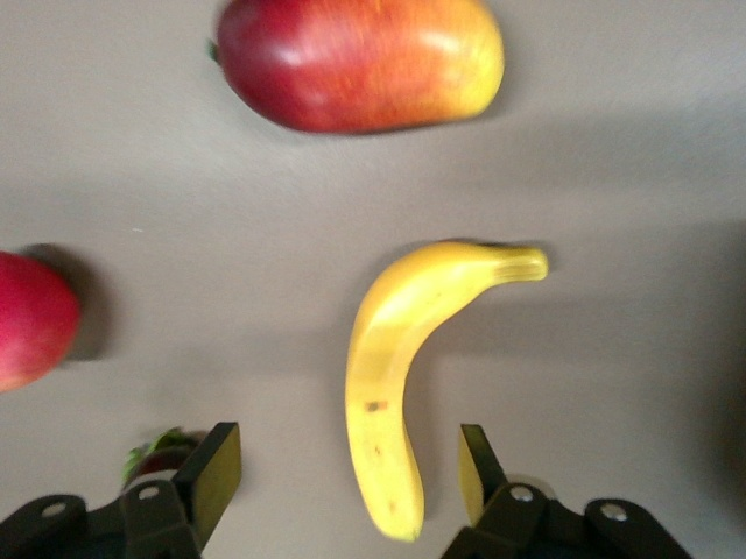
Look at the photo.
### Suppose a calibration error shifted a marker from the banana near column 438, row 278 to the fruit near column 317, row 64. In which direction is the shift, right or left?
left

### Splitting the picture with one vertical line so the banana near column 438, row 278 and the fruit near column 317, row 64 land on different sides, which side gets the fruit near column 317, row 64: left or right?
left

